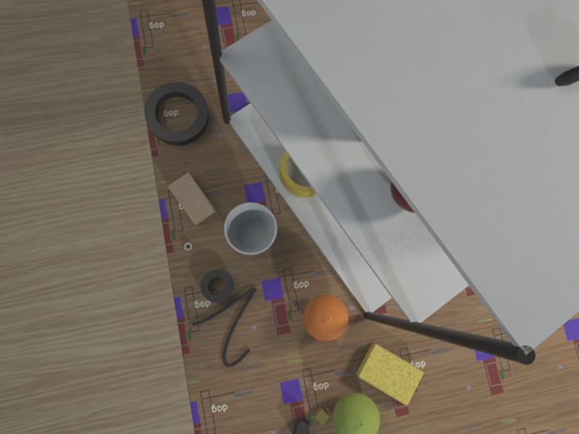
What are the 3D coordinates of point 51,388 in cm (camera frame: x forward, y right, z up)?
(147.7, -76.8, -55.1)

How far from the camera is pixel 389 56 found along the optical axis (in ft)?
1.224

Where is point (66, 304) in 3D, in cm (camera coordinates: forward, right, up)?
(151.9, -73.9, -28.9)

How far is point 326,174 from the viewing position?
60.3 centimetres

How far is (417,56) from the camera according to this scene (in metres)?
0.375

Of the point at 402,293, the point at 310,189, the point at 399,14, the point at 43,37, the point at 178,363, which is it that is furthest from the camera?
the point at 43,37

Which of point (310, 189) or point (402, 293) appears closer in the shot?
point (402, 293)

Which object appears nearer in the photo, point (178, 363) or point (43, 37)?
point (178, 363)

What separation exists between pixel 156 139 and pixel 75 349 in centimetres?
98.2

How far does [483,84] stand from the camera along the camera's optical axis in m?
0.376

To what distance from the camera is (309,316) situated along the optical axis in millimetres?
762

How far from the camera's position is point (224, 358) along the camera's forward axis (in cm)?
79.3

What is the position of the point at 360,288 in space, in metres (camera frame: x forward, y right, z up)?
(0.826, 0.127, -0.128)

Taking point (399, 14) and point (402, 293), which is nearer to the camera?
point (399, 14)

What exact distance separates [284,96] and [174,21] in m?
0.406

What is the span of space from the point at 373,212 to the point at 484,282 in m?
0.259

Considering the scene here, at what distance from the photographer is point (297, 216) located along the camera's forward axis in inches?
33.02

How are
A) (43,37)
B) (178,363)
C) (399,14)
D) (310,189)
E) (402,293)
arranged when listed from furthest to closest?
(43,37)
(178,363)
(310,189)
(402,293)
(399,14)

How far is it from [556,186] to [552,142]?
37 mm

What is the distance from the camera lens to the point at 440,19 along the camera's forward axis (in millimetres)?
382

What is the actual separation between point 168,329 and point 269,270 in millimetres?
843

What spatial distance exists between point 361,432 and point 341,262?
280 millimetres

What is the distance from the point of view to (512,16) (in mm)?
387
